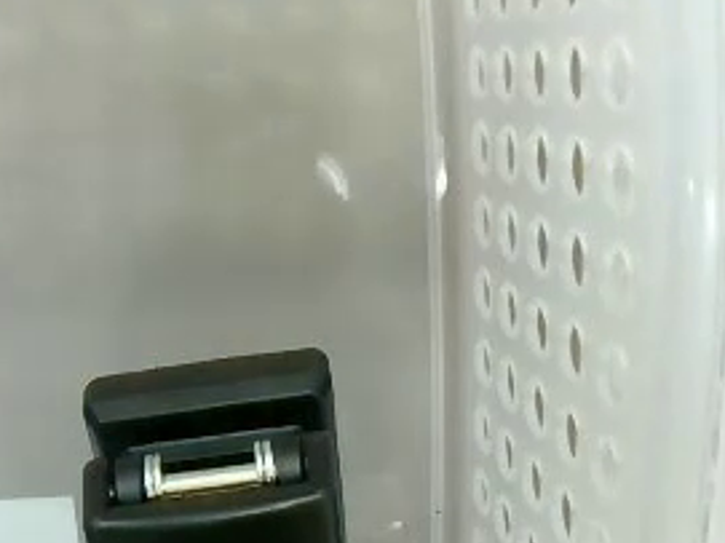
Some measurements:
Which has the larger distance to the camera, the point at (x=274, y=528) or the point at (x=461, y=135)? point at (x=461, y=135)
Say whether the point at (x=36, y=295) is located less than 0.086 m from the camera that shot this. Yes or no? No
If you measured from the camera, would the point at (x=20, y=92) or the point at (x=627, y=362) be closer? point at (x=627, y=362)
Which is further into the scene, the point at (x=493, y=218) or the point at (x=688, y=399)? point at (x=493, y=218)
